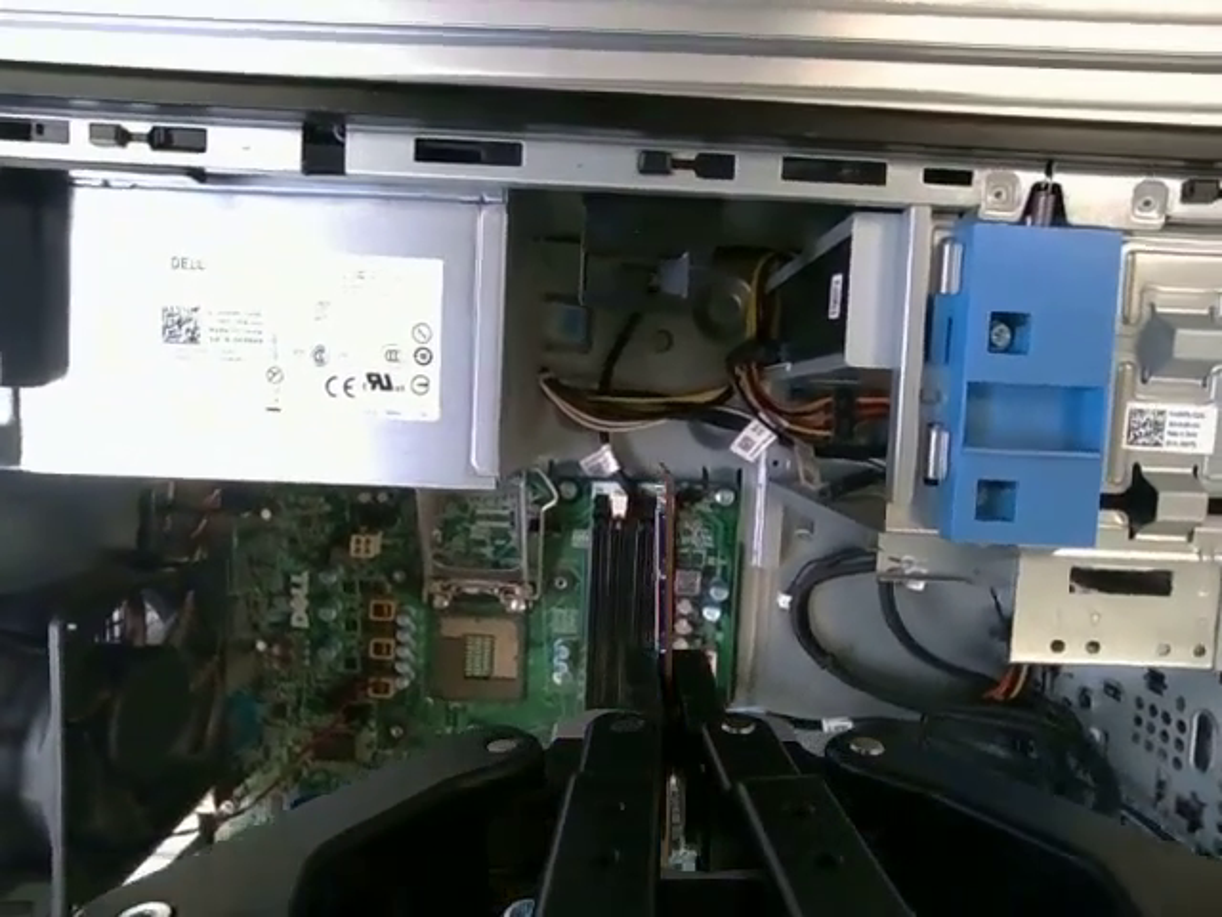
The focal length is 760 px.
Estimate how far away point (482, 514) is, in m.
0.35
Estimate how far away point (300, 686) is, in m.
0.35
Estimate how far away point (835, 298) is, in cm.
21.1
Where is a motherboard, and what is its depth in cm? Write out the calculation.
Pixel: (405, 619)
Edge pixels: (250, 660), (734, 632)
Size in pixels = √((734 - 250)² + (660 - 632)²) = 485 px
Physical size ≈ 22.6 cm
Depth = focal length · physical size / size in pixels = 760 · 22.6 / 485 = 35.4 cm
